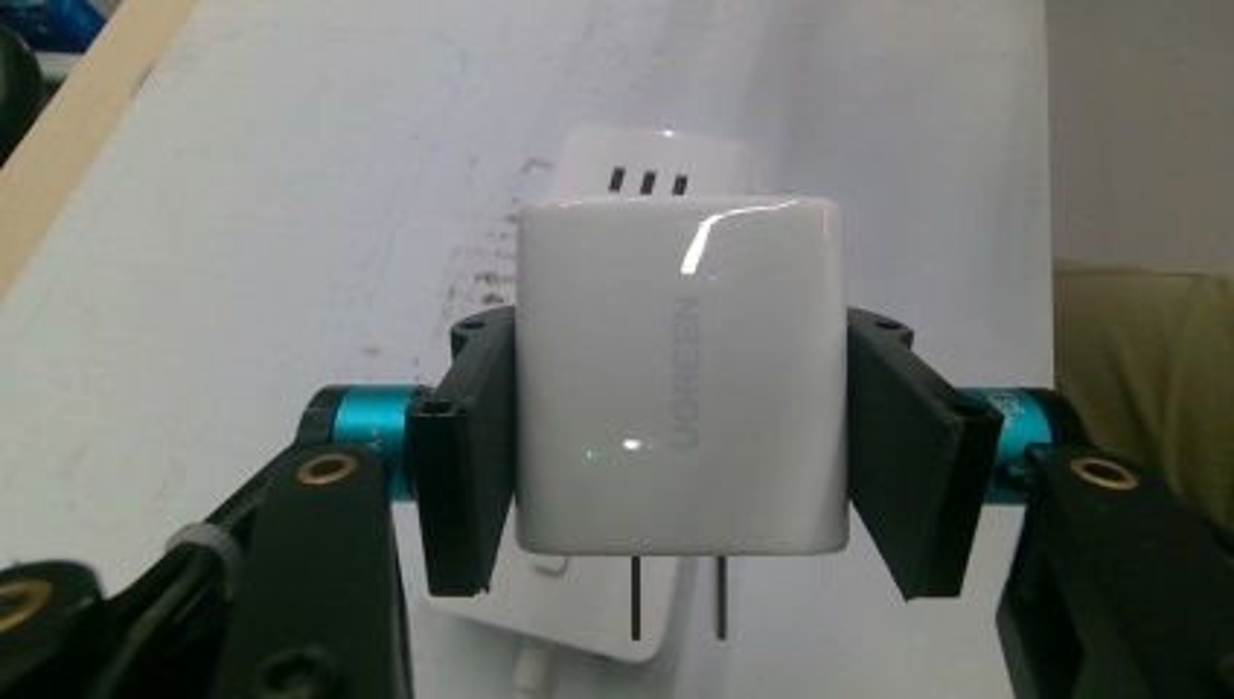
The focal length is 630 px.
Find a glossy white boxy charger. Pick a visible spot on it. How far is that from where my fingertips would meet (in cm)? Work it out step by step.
Where the fingertips would meet: pixel (671, 391), depth ≈ 11.4 cm
Glossy white boxy charger: pixel (679, 333), depth ≈ 9.3 cm
Ahead = object depth - fingertip depth = 9.3 - 11.4 = -2.1 cm
Right of the fingertips ≈ 0.0 cm
Down from the fingertips ≈ -1.0 cm
Straight-line distance = sqrt(ahead^2 + right^2 + down^2) = sqrt((-2.1)^2 + 0.0^2 + (-1.0)^2) = 2.3 cm
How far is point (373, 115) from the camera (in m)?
0.350
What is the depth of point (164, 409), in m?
0.293
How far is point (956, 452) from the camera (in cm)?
7.2
